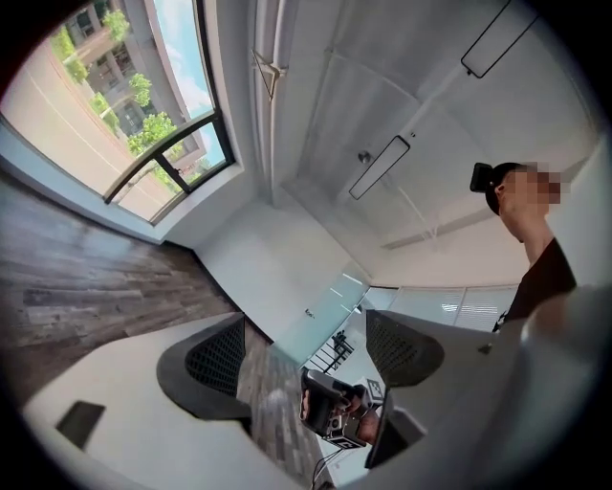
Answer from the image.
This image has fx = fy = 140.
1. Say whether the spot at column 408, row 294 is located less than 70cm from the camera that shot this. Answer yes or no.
No.
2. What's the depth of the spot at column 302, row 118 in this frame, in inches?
Approximately 65.4in.
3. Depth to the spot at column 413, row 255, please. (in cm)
Approximately 219.8cm.
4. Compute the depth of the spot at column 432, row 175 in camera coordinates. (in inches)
Approximately 55.3in.
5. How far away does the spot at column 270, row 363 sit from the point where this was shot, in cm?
Approximately 169.8cm.
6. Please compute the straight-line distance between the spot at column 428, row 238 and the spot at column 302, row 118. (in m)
Approximately 2.767m.
